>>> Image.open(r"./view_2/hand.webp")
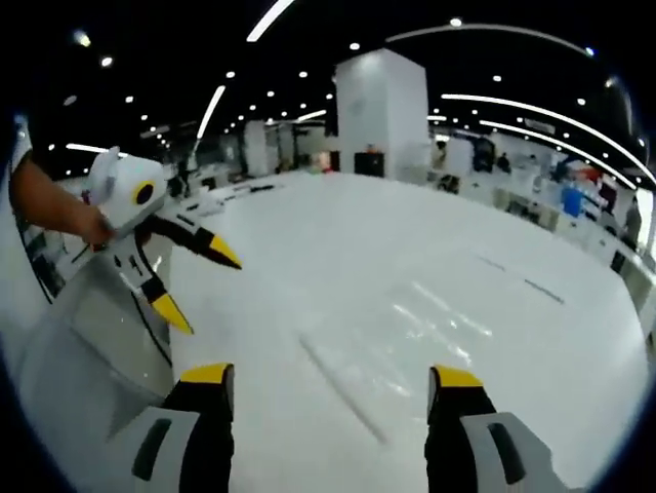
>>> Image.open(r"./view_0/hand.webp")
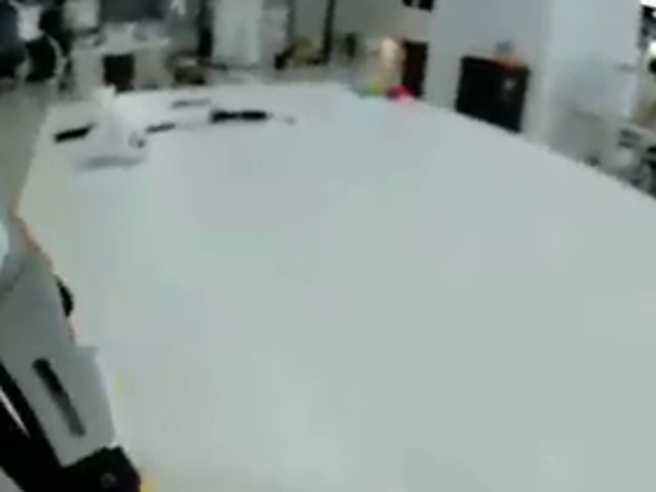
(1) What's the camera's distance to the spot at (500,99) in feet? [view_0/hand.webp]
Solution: Roughly 7.6 ft.
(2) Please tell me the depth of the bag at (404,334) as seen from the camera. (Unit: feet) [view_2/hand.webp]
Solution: Close to 0.8 ft.
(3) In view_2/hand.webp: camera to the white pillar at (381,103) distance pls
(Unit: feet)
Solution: Depth: 6.6 ft.
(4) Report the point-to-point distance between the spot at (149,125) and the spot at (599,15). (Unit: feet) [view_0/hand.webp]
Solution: About 7.8 ft, straight-line.
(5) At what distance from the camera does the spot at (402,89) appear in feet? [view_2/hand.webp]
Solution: 6.3 ft.
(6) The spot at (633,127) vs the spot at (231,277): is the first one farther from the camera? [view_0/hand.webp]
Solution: Yes.
